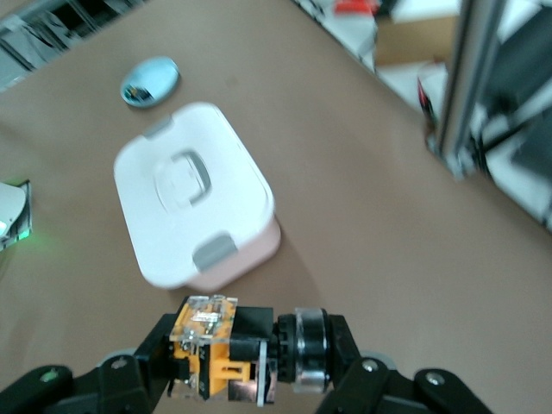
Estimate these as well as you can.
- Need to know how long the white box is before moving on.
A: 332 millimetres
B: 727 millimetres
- A
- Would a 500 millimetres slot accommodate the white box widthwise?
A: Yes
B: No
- A
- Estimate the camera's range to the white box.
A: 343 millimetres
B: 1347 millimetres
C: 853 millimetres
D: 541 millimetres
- D
